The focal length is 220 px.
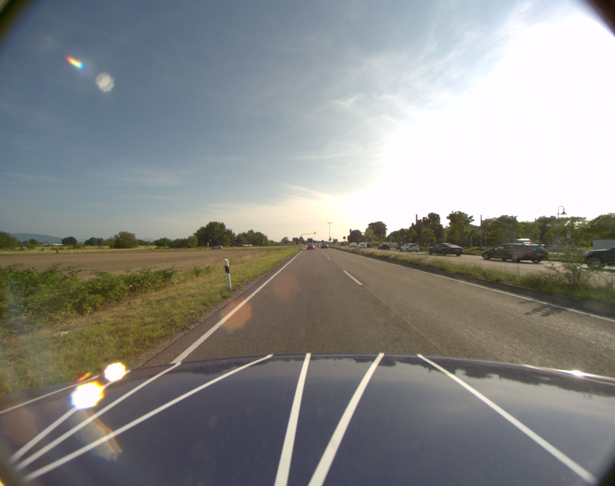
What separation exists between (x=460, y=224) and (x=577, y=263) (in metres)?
32.2

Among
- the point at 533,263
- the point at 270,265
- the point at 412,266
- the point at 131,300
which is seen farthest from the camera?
the point at 533,263

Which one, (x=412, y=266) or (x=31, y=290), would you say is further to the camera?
(x=412, y=266)

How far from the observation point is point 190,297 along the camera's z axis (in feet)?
23.1

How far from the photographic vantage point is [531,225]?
214ft

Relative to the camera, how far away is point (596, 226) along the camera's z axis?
45.3 m

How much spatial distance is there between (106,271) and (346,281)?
22.2 metres

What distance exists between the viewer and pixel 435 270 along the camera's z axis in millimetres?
10090

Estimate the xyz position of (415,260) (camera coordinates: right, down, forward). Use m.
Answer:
(6.17, 0.88, 12.54)

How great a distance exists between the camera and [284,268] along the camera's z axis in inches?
572

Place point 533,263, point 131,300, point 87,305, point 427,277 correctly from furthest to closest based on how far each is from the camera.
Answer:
point 533,263
point 427,277
point 131,300
point 87,305

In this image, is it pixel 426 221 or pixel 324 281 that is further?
pixel 426 221

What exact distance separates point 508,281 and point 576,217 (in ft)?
269

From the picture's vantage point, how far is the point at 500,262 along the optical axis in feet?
55.4

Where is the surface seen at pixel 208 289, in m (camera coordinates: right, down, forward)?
(-3.75, 1.65, 8.06)

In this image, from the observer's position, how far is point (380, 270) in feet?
39.6

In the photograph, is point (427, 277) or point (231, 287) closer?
point (231, 287)

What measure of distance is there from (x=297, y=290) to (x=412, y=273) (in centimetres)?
618

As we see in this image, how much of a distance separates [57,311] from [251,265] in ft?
39.4

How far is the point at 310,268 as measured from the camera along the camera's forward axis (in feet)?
45.7

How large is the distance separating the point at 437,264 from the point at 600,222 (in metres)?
66.2

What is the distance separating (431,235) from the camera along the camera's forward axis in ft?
141

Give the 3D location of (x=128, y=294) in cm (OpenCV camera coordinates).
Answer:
(-663, 180, 793)
